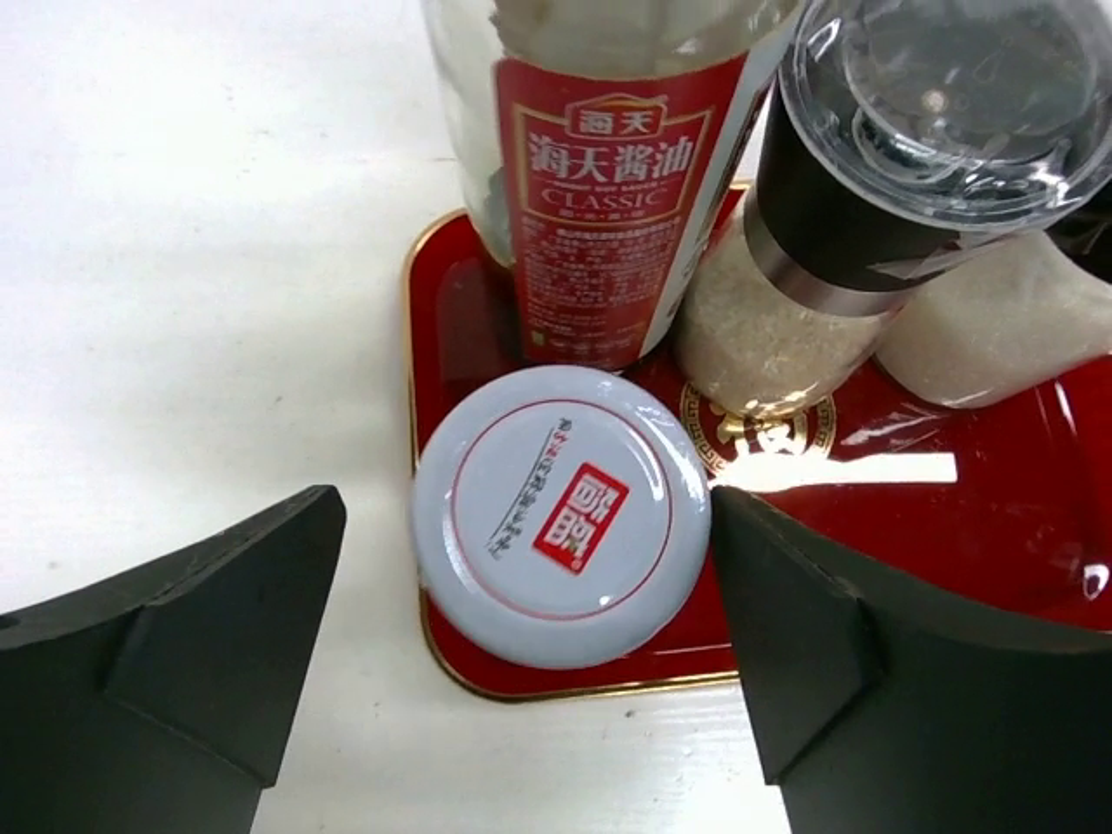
Q1. need width of the red logo at (577,525)
1) 23 mm
2) 11 mm
A1. 2

Q2. The red logo at (577,525) length?
A2. 20 mm

Q3. Need depth of the tall bottle at (600,113) from the camera.
1) 53 mm
2) 194 mm
3) 101 mm
A3. 3

Q4. I want to know how far the red logo at (577,525) is from the tall bottle at (600,113).
1) 155 mm
2) 18 mm
3) 37 mm
4) 76 mm
A4. 4

Q5. When you look at this picture and think about how far things are from the camera, which would you say is nearer, the red tray or the red logo at (577,525)?
1) the red tray
2) the red logo
A5. 2

